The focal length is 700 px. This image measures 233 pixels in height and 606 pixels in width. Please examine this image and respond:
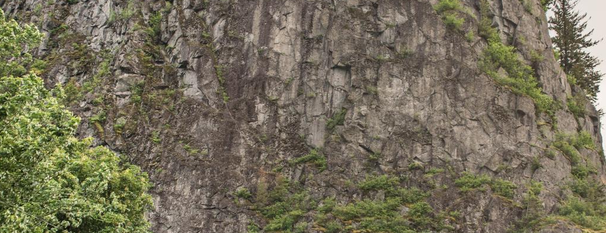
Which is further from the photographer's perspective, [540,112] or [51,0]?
[51,0]

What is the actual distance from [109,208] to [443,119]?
893 inches

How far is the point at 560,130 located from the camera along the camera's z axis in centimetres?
4175

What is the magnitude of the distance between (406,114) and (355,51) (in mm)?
5418

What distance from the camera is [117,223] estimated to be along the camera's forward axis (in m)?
23.5

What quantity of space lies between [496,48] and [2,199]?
3406cm

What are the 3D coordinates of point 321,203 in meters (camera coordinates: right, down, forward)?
(0.97, 4.71, 37.55)

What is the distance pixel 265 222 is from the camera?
122 feet

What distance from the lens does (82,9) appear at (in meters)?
50.2

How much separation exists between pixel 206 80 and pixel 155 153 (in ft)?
19.2

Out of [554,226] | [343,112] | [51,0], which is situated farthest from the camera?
[51,0]

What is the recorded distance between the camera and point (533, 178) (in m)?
38.0

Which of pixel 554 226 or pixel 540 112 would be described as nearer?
pixel 554 226

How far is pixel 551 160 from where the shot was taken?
38895mm

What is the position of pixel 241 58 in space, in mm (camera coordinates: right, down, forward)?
(-3869, -3634, 44011)

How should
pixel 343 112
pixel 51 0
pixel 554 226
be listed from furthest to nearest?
pixel 51 0, pixel 343 112, pixel 554 226

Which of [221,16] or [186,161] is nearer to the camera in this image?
[186,161]

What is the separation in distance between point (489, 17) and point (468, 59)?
5.42m

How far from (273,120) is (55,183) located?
954 inches

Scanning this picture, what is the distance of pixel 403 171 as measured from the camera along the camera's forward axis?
38.7 meters

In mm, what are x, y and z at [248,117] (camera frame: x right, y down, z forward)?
(-3199, 71, 41524)

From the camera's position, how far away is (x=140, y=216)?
87.2ft

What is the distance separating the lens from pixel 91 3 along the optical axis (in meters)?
49.9
